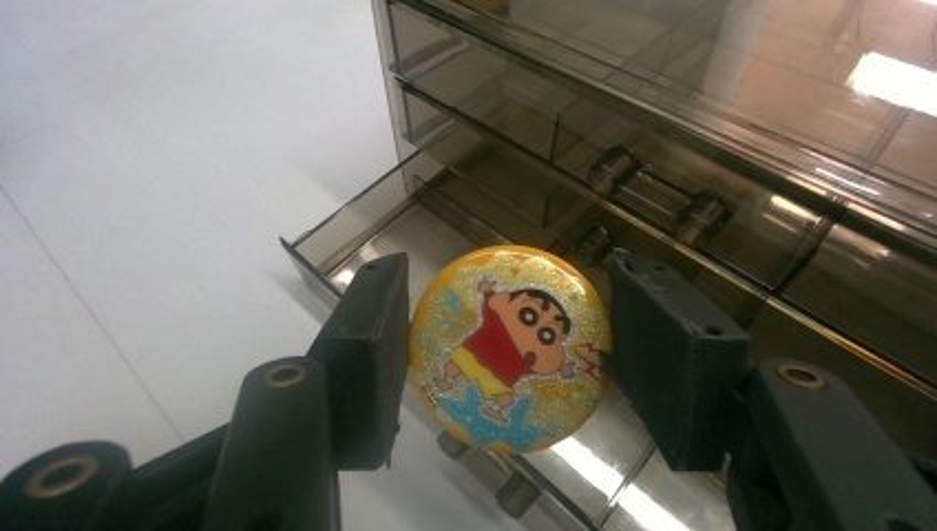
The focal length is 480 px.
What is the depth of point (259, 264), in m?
0.219
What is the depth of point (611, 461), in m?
0.165
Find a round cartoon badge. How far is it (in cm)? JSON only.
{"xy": [509, 328], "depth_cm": 8.4}
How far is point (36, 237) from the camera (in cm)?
23.2
